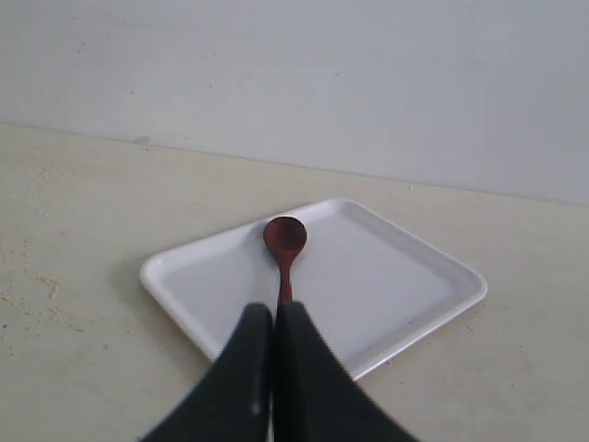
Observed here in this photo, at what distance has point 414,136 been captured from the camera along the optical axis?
0.664 m

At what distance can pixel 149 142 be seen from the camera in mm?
698

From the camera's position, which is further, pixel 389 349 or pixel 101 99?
pixel 101 99

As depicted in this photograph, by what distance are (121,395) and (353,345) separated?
0.559 feet

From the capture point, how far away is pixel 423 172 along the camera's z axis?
68.9cm

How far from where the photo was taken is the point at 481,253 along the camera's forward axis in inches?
22.46

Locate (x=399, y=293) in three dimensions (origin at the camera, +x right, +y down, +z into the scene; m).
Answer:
(0.093, 0.064, 0.489)

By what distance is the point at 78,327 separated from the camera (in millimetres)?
402

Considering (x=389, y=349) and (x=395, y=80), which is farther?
(x=395, y=80)

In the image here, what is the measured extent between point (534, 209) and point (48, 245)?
1.798ft

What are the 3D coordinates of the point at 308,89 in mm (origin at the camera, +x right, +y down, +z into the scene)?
(17, -156, 643)

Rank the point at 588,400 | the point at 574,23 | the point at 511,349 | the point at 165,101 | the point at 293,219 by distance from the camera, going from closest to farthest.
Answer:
the point at 588,400 → the point at 511,349 → the point at 293,219 → the point at 574,23 → the point at 165,101

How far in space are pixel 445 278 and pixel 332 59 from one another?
277 mm

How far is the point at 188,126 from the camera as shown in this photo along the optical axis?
26.85 inches

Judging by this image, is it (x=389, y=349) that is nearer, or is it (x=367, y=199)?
(x=389, y=349)

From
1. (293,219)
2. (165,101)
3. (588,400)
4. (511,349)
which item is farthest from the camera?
(165,101)

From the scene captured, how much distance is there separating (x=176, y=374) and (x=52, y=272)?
154mm

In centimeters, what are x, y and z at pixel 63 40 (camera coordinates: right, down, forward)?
(-27.4, -21.5, 63.8)

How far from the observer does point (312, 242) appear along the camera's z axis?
0.543 meters

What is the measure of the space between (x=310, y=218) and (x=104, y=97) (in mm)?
309

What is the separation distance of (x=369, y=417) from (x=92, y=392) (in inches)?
12.64

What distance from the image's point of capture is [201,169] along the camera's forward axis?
0.657m

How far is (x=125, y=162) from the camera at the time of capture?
2.118 ft
